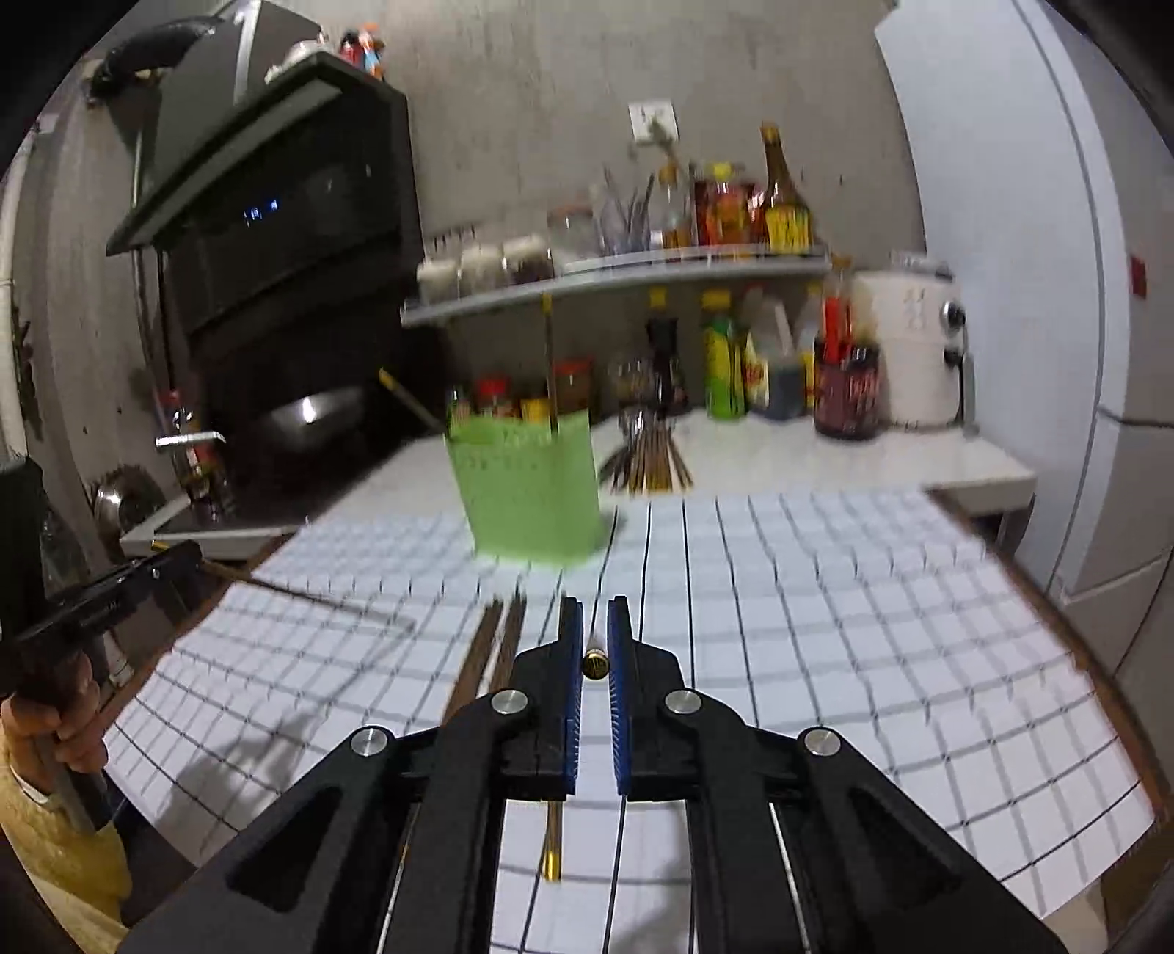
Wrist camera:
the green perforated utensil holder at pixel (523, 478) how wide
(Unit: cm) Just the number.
14.1
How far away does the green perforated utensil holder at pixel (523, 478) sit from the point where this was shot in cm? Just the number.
41.9
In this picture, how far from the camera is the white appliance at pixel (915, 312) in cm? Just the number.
55.0
